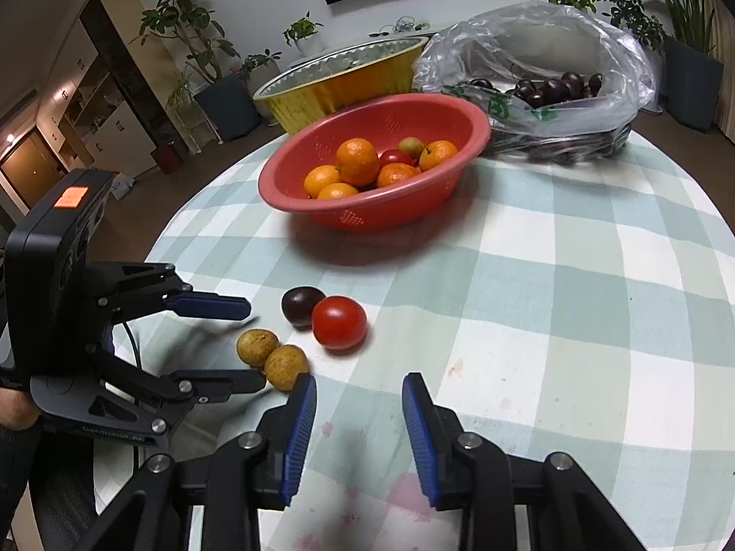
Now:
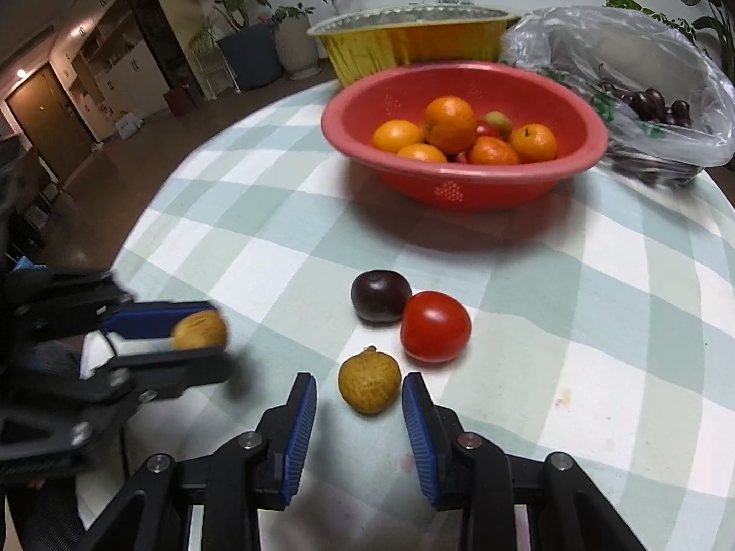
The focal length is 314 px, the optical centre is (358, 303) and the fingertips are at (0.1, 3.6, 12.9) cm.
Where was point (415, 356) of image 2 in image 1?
[325, 347]
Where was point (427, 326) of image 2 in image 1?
[328, 322]
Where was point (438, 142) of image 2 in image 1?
[349, 179]
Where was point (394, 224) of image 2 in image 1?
[322, 252]
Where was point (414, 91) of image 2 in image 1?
[340, 135]
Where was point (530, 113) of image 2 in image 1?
[437, 131]
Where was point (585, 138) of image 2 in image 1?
[468, 141]
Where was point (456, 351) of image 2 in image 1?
[355, 339]
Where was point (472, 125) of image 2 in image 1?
[373, 158]
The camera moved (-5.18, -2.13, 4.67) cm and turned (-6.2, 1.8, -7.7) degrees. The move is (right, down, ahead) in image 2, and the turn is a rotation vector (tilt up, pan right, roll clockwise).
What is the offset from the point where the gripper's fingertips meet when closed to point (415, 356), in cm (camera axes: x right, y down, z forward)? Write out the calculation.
Same point in image 1: (325, 347)
Lens distortion: small
Corrected for the turn = (325, 347) rotated by (6.2, -1.8, 7.7) degrees = (312, 308)
Parallax in x = 312 - 415 = -103 px
Pixels from centre = 312 - 358 = -46 px
Depth = (focal length × move right - pixels from centre × move ahead) / parallax = (314 × (-5.18) - (-46) × 4.67) / (-103) = (-1626.52 - (-214.82)) / (-103) = -1411.7 / (-103) = 13.7 cm
Right of the camera = (x - centre x) × depth / focal length = (415 - 358) × 13.7 / 314 = 2.5 cm
Down from the camera = (y - centre y) × depth / focal length = (356 - 303) × 13.7 / 314 = 2.3 cm
Offset = (right, down, depth) - fingertips = (2.5, 2.3, 13.7) - (0.1, 3.6, 12.9) = (2.4, -1.3, 0.8) cm
Would closing now pinch that exact spot? maybe
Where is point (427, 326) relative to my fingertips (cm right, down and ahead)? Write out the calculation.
Same point in image 1: (328, 322)
Lens distortion: small
Corrected for the turn = (328, 322) rotated by (6.2, -1.8, 7.7) degrees = (318, 283)
Parallax in x = 318 - 427 = -109 px
Pixels from centre = 318 - 358 = -40 px
Depth = (focal length × move right - pixels from centre × move ahead) / parallax = (314 × (-5.18) - (-40) × 4.67) / (-109) = (-1626.52 - (-186.8)) / (-109) = -1439.72 / (-109) = 13.2 cm
Right of the camera = (x - centre x) × depth / focal length = (427 - 358) × 13.2 / 314 = 2.9 cm
Down from the camera = (y - centre y) × depth / focal length = (326 - 303) × 13.2 / 314 = 1.0 cm
Offset = (right, down, depth) - fingertips = (2.9, 1.0, 13.2) - (0.1, 3.6, 12.9) = (2.8, -2.6, 0.3) cm
Would closing now pinch that exact spot? no
